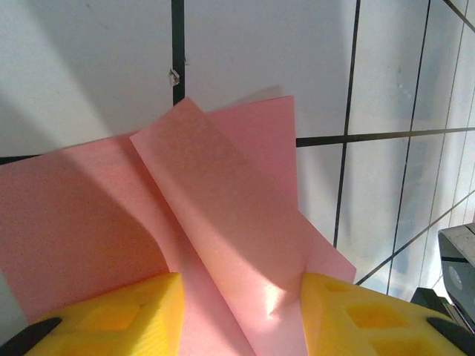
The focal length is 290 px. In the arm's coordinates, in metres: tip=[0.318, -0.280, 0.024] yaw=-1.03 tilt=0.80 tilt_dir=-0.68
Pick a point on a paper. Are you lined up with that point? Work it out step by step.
Paper: at (88, 222)
Where the gripper would land if it went straight down: (240, 286)
Error right in the picture ≈ -0.038 m
Error up in the picture ≈ 0.028 m
Picture right, in the arm's axes = (cos(yaw), sin(yaw)) = (cos(-1.03), sin(-1.03)) = (0.515, -0.857)
Picture up, in the arm's axes = (-sin(yaw), cos(yaw)) = (0.857, 0.515)
Move = error right * picture right + error up * picture up = -0.038 * (0.515, -0.857) + 0.028 * (0.857, 0.515) = (0.004, 0.047) m
Goal = tip + move = (0.318, -0.280) + (0.004, 0.047) = (0.322, -0.233) m
Length of the move = sqrt(0.004^2 + 0.047^2) = 0.047 m
Lined up (within 0.02 m)? 0.047 >= 0.02, so no
